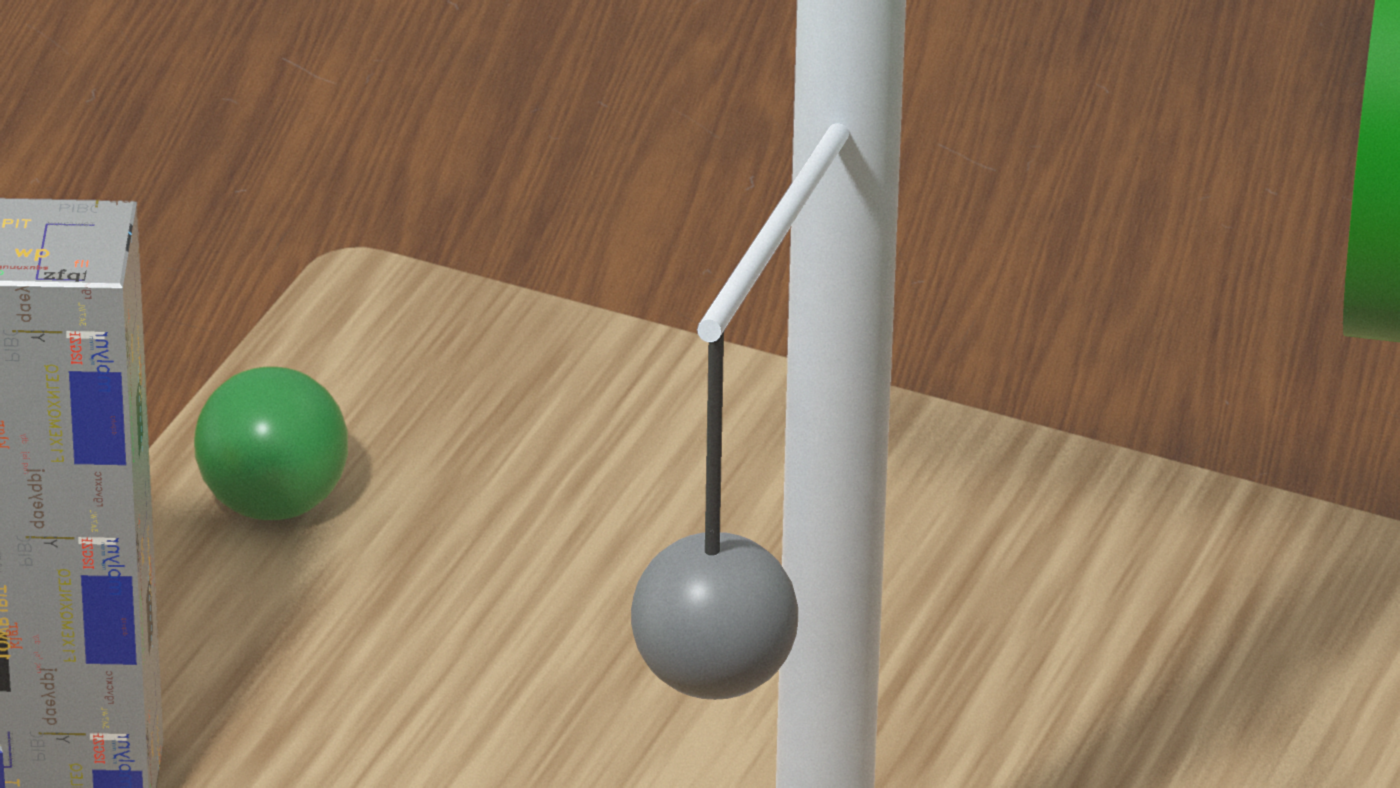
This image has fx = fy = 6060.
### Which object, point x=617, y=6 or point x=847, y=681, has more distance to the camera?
Point x=617, y=6

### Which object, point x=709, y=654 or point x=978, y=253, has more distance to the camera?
Point x=978, y=253

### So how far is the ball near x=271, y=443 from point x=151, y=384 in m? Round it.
0.1 meters

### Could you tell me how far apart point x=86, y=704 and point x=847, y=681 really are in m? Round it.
0.2 meters

